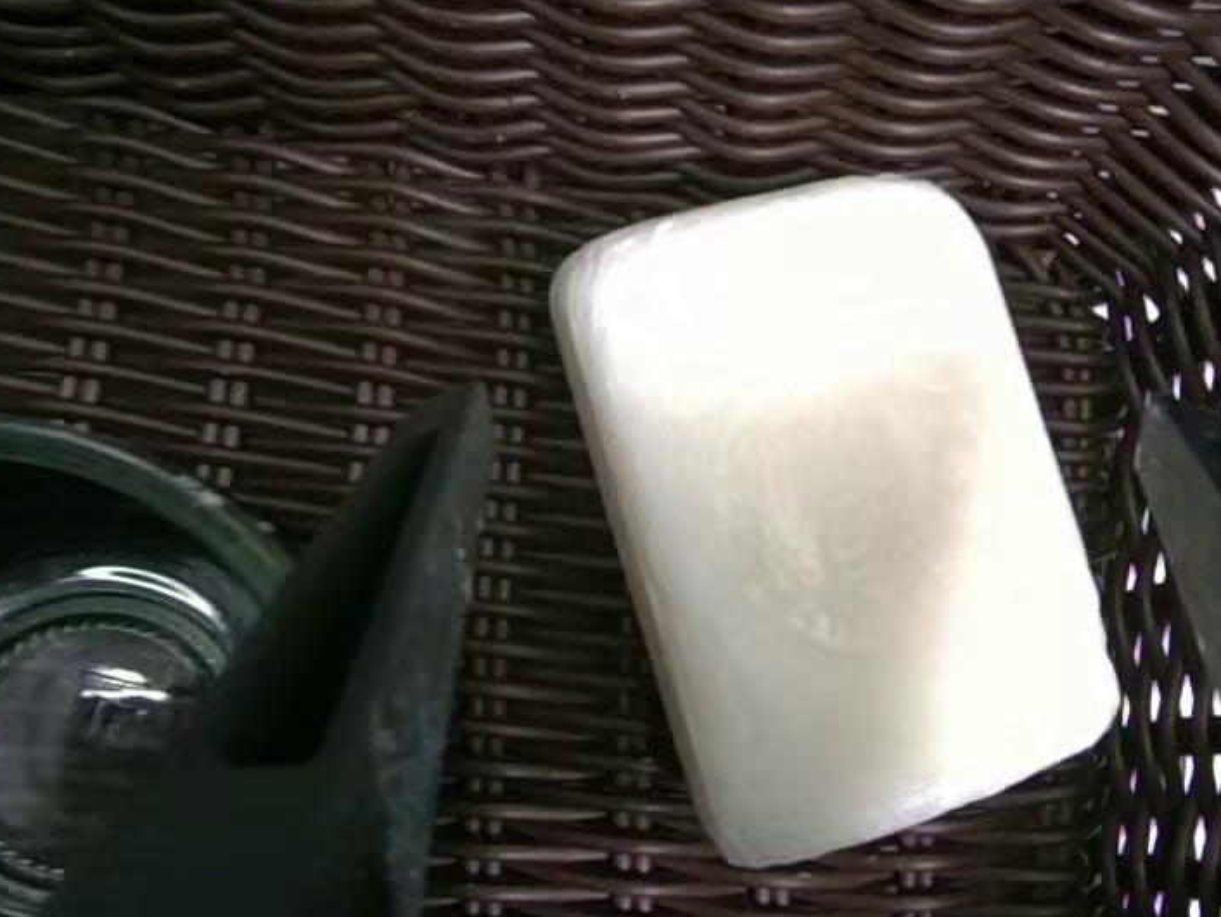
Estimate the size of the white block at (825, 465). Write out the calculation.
Real size ~ 9.1 cm
Edge pixels: (745, 198), (932, 819)
Size in the image = sqrt((932 - 745)**2 + (819 - 198)**2) = 649 px
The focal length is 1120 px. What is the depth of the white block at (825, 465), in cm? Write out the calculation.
Depth = focal length * real size / size in the image = 1120 * 9.1 / 649 = 15.7 cm
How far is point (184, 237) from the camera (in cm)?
17.1
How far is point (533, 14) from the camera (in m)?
0.151
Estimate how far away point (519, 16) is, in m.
0.151
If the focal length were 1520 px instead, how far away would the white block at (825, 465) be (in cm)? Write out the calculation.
Depth = focal length * real size / size in the image = 1520 * 9.1 / 649 = 21.3 cm
